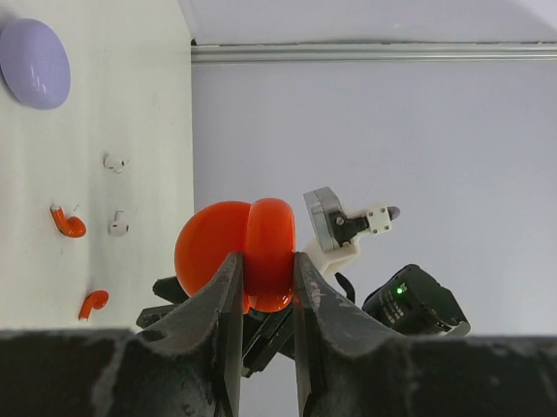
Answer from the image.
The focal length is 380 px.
- Where along the depth axis is the spot at pixel <378, 309>, counting from the camera (centimeters)? Format: JSON
- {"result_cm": 30}
- Where along the depth axis is the spot at pixel <451, 327>, counting from the camera (centimeters)? Format: JSON
- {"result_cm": 28}
- Where along the depth axis is the spot at pixel <349, 147>, counting from the camera (centimeters)? Format: JSON
- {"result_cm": 86}
- Where along the depth axis is the spot at pixel <436, 30>, counting from the camera (centimeters)? Format: JSON
- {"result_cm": 82}
- Where along the depth axis is the spot at pixel <83, 395>, counting from the camera (centimeters)? Format: JSON
- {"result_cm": 3}
- Where along the depth axis is the spot at pixel <297, 241>, counting from the camera (centimeters)? Format: JSON
- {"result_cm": 85}
